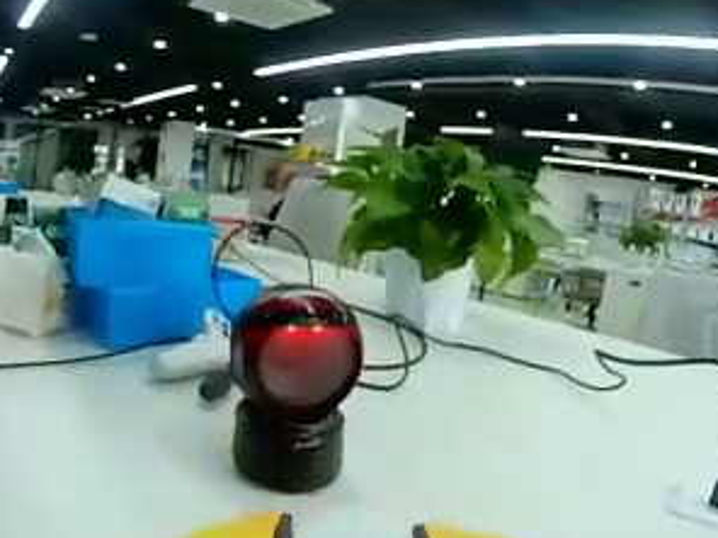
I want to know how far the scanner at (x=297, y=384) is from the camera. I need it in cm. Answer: 31.4 cm.
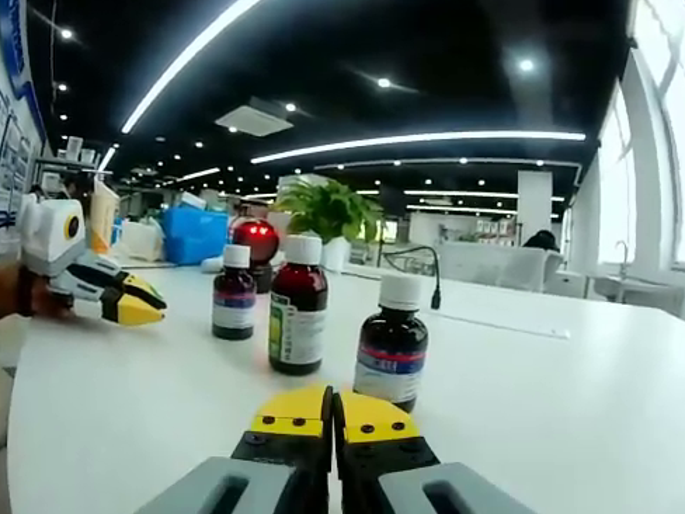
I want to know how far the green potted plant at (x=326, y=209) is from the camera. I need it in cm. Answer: 95.6 cm.
